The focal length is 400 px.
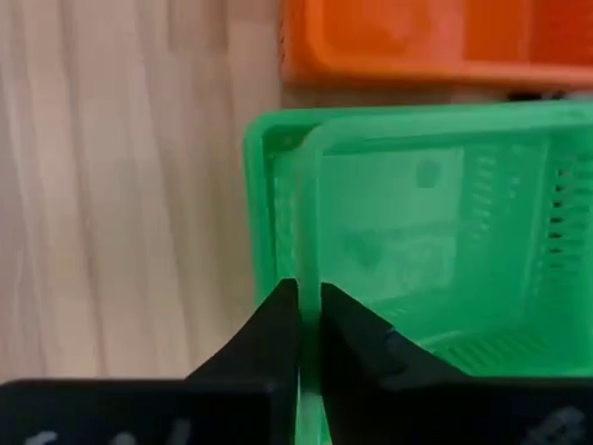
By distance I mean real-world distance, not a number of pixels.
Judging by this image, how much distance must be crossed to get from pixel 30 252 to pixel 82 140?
0.172 ft

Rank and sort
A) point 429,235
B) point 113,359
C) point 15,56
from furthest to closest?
1. point 429,235
2. point 113,359
3. point 15,56

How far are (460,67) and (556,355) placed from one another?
147 millimetres

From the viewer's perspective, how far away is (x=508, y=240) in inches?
8.29

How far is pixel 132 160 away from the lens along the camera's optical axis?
17.2 cm

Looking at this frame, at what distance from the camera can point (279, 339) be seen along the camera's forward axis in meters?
0.07

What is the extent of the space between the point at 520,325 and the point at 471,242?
0.175ft

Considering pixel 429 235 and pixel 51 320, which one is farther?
pixel 429 235

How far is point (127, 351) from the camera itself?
0.585ft

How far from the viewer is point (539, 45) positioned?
0.751ft

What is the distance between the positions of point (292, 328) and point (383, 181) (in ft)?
0.41

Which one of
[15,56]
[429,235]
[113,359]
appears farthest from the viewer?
[429,235]

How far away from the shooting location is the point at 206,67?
180mm

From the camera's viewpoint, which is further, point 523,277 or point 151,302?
point 523,277

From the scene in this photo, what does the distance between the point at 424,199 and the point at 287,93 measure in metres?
0.08

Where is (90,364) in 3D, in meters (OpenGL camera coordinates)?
(-0.093, -0.064, -0.173)

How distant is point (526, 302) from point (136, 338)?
0.20 m

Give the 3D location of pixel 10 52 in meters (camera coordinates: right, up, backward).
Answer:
(-0.115, 0.069, -0.153)

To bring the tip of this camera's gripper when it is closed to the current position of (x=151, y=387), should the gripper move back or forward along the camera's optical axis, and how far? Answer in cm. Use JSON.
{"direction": "back", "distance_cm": 7.5}

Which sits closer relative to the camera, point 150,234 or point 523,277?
point 150,234

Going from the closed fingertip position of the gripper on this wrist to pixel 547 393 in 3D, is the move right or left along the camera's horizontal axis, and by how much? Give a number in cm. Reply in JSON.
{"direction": "right", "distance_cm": 1.9}

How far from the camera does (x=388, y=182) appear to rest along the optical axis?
0.19 metres

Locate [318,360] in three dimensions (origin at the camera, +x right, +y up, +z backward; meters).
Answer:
(0.005, -0.030, -0.089)

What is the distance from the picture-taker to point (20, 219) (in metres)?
0.16

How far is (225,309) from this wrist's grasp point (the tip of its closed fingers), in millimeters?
94

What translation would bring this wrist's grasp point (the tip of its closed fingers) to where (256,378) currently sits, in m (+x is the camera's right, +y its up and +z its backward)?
(-0.009, -0.003, 0.052)

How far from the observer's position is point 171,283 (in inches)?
7.17
